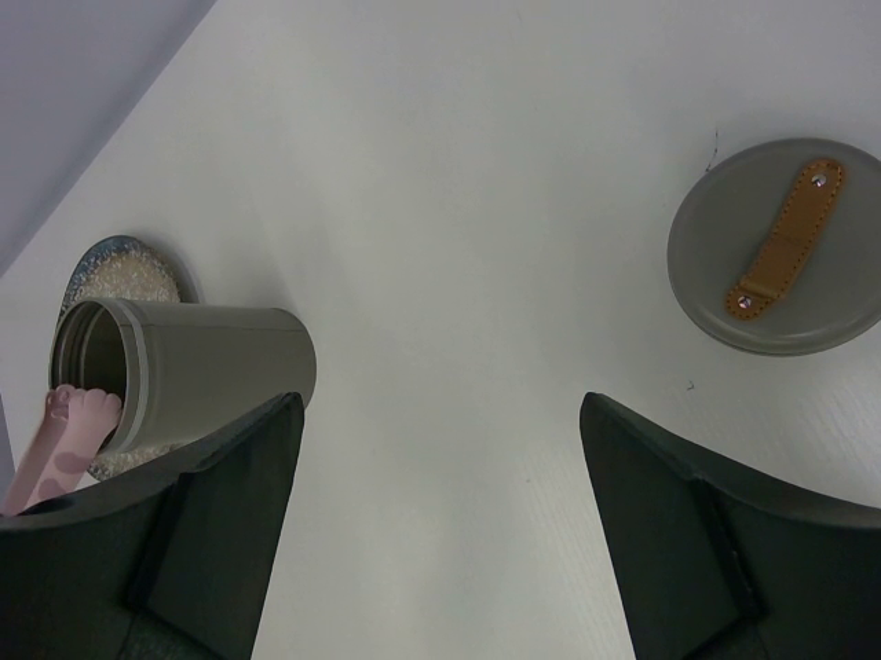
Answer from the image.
**Question:** For a two-finger grasp, how wide is the tan strap at pixel (772, 274), in centimeters? Use a full sentence.
**Answer:** The physical width of the tan strap at pixel (772, 274) comes out to 2 cm.

**Question:** Give me the depth of the tan strap at pixel (772, 274). Report lengths in centimeters. Use a full sentence.
**Answer:** Along the camera's viewing axis, the tan strap at pixel (772, 274) is 25 cm out.

**Question:** How long is the tan strap at pixel (772, 274) physically, in centimeters? Use a full sentence.
**Answer:** The estimate for the length of the tan strap at pixel (772, 274) is 8 cm.

**Question:** the depth at the grey lid at pixel (726, 216), in centimeters? Use a full sentence.
**Answer:** The scene depth at the grey lid at pixel (726, 216) is 27 cm.

